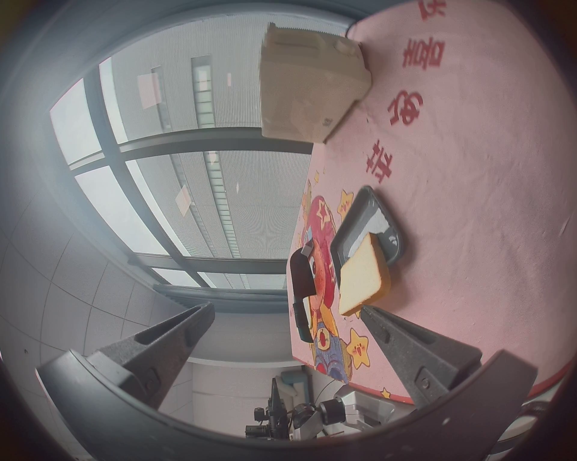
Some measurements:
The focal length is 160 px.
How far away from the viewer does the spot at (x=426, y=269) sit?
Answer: roughly 10.7 centimetres
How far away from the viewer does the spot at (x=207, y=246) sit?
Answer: roughly 156.1 centimetres
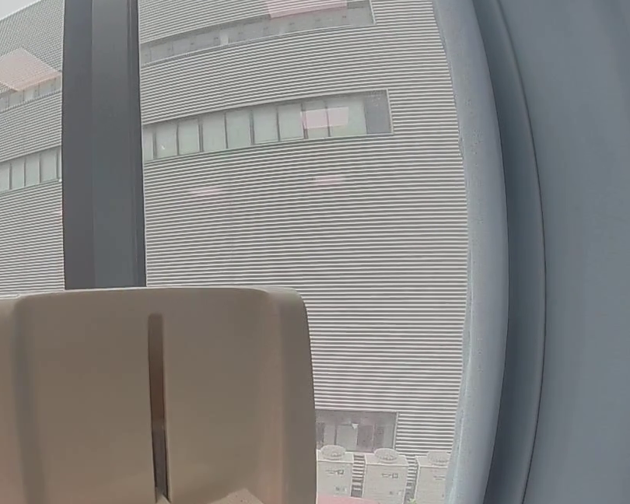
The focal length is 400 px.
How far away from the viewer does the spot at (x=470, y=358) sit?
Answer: roughly 43.6 centimetres
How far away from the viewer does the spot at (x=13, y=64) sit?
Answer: roughly 75.2 centimetres
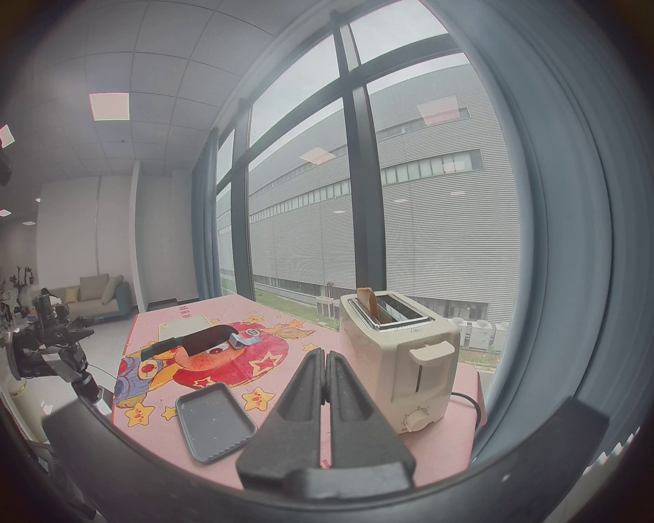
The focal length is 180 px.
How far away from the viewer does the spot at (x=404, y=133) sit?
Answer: roughly 63.3 centimetres
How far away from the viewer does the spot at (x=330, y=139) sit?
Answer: roughly 92.1 centimetres
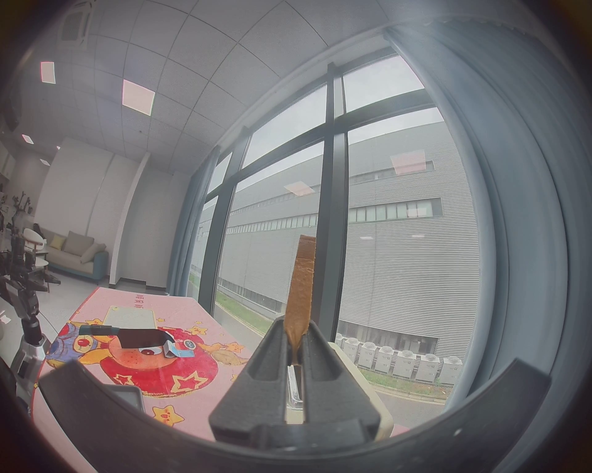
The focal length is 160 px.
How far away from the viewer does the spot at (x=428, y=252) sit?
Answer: roughly 48.8 centimetres
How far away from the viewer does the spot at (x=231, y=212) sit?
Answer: roughly 175.7 centimetres
